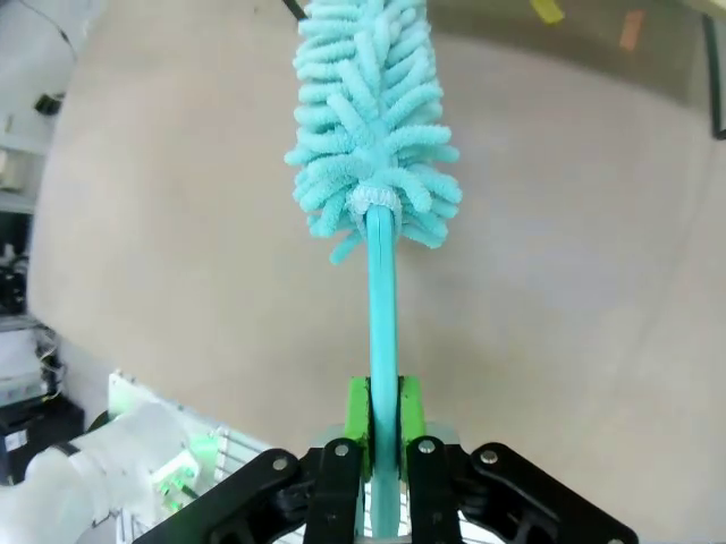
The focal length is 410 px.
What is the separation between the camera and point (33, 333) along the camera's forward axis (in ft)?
4.997

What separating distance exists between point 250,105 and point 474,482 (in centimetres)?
37.7

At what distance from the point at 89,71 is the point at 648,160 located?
0.669 metres

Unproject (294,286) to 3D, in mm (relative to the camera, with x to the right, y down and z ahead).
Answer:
(-59, 4, 360)

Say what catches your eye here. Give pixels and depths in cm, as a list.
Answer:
- teal duster (369, 126): 13.9 cm

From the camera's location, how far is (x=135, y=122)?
40.3 cm

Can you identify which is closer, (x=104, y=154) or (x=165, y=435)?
(x=104, y=154)

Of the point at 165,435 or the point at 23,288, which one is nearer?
the point at 165,435

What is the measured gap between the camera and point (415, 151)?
14.3 centimetres

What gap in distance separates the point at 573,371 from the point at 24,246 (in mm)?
2071

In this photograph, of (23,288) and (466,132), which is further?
(23,288)

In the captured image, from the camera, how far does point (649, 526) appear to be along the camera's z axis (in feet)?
0.919

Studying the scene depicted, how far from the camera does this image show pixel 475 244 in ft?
1.050

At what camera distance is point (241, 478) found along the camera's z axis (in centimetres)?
9.3

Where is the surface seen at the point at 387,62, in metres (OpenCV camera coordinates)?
(0.011, -0.087, 0.147)

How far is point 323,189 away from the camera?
14.1cm

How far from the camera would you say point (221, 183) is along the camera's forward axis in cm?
37.5

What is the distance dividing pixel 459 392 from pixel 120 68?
54.1 cm
